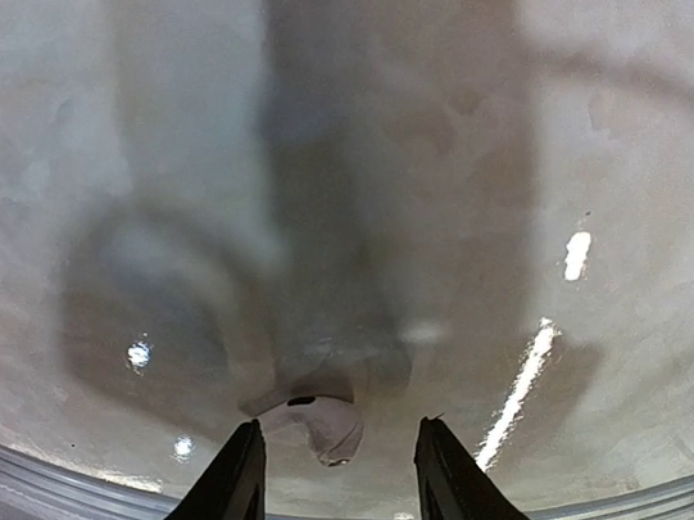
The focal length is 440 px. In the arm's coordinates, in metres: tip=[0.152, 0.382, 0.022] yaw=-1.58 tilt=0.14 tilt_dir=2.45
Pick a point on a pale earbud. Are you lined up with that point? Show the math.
Pale earbud: pixel (318, 424)
Where the gripper would land: (340, 442)
Gap right in the picture ≈ -0.005 m
Gap up in the picture ≈ 0.002 m
Picture right, in the arm's axes = (cos(yaw), sin(yaw)) = (cos(-1.58), sin(-1.58)) = (-0.009, -1.000)
Picture up, in the arm's axes = (-sin(yaw), cos(yaw)) = (1.000, -0.009)
Move = gap right × picture right + gap up × picture up = -0.005 × (-0.009, -1.000) + 0.002 × (1.000, -0.009) = (0.002, 0.005) m
Goal = tip + move = (0.152, 0.382) + (0.002, 0.005) = (0.154, 0.387) m
Length of the move = √(0.002² + 0.005²) = 0.005 m
Lined up (within 0.02 m)? 0.005 < 0.02, so yes
